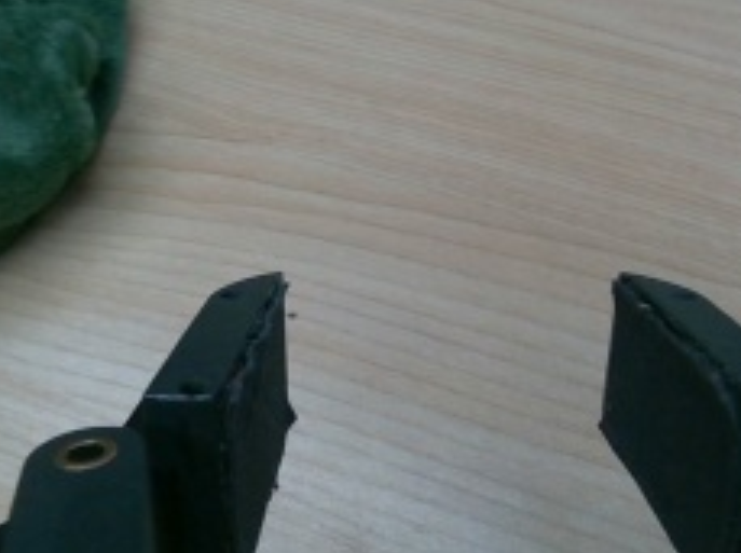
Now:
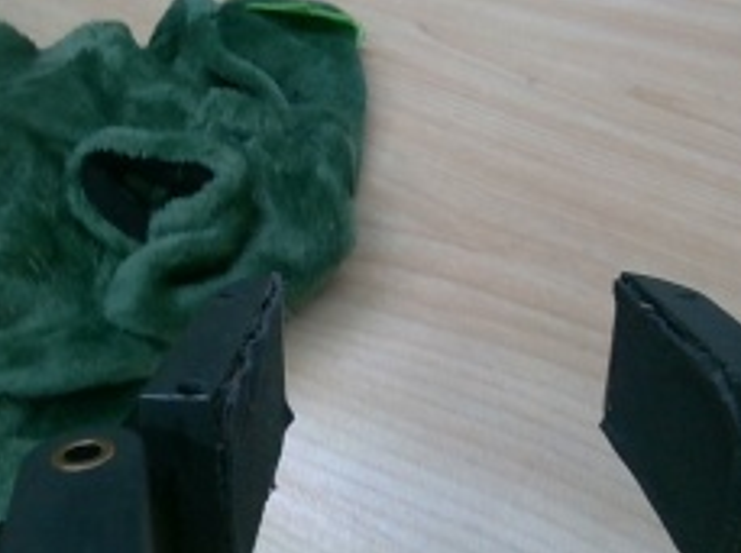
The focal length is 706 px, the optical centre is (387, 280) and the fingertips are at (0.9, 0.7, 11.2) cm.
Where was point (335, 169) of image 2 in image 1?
[63, 60]
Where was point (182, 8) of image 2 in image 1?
out of view
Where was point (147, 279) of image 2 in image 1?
out of view
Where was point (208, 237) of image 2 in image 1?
out of view
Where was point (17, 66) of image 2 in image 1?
out of view
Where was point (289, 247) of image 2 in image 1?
[13, 143]
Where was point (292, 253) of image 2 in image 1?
[17, 150]
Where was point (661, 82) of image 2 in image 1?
out of view
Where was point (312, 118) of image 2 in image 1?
[47, 17]
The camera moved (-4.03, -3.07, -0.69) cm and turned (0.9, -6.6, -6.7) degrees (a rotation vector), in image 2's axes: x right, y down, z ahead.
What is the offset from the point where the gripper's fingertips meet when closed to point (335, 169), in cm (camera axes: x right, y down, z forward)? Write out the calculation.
Same point in image 1: (63, 60)
Lens distortion: small
Corrected for the turn = (63, 60) rotated by (-0.9, 6.6, 6.7) degrees = (183, 51)
Shift in x = 183 - 335 = -152 px
Pixels from centre = 183 - 387 = -204 px
Depth = (focal length * move right - pixels from centre * move ahead) / shift = (706 * (-4.03) - (-204) * (-0.69)) / (-152) = (-2845.18 - 140.76) / (-152) = -2985.94 / (-152) = 19.6 cm
Right of the camera = (x - centre x) * depth / focal length = (335 - 387) * 19.6 / 706 = -1.4 cm
Down from the camera = (y - centre y) * depth / focal length = (169 - 280) * 19.6 / 706 = -3.1 cm
Offset = (right, down, depth) - fingertips = (-1.4, -3.1, 19.6) - (0.9, 0.7, 11.2) = (-2.3, -3.8, 8.4) cm
Between the fingers? no
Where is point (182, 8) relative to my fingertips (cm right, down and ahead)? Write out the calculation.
Same point in image 1: out of view, so can't triangulate
Estimated depth: about 27.4 cm
Right of the camera: about -8.0 cm
Down from the camera: about -10.7 cm
Offset = (right, down, depth) - fingertips = (-8.0, -10.7, 27.4) - (0.9, 0.7, 11.2) = (-8.9, -11.4, 16.2) cm
Between the fingers? no
